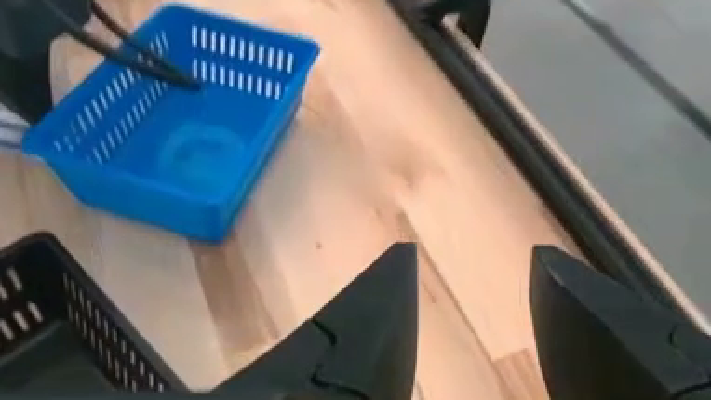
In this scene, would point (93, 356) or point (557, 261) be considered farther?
point (93, 356)

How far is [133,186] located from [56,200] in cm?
8.4

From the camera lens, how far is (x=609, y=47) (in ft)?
6.601

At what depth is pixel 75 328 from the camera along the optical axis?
320mm

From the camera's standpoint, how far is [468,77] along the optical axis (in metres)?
0.467

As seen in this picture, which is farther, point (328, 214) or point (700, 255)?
point (700, 255)

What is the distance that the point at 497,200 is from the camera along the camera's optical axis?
1.330 feet

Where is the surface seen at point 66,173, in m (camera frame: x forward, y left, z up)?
(0.333, 0.150, 0.014)

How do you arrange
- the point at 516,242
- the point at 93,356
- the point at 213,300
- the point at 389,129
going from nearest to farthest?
the point at 93,356
the point at 213,300
the point at 516,242
the point at 389,129

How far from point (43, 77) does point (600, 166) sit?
152.8cm

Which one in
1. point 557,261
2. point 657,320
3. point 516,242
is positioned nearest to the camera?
point 657,320

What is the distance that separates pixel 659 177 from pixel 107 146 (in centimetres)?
159.9

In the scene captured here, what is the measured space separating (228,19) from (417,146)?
0.157 meters

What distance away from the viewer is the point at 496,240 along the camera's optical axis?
1.257ft

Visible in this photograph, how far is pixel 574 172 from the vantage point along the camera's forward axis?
409 millimetres

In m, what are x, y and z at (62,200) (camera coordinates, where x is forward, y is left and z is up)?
(0.378, 0.173, 0.001)

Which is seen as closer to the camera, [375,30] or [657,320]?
[657,320]

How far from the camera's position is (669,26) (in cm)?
213.2

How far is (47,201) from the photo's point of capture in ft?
1.238

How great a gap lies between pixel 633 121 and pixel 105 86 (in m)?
1.728

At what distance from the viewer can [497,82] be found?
461 mm

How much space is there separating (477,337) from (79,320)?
20.5 cm

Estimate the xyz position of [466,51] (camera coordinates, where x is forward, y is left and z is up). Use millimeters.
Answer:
(486, -92, 123)
